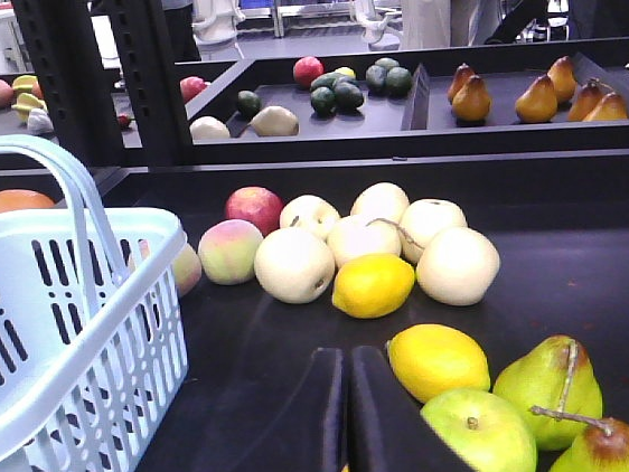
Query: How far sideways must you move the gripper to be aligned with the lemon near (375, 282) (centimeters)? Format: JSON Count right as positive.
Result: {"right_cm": 3.7}
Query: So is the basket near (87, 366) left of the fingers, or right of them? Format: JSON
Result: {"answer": "left"}
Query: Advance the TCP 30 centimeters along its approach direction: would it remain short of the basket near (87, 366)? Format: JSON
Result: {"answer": false}
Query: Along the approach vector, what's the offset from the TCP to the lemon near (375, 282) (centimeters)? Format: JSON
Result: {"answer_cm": 39.8}
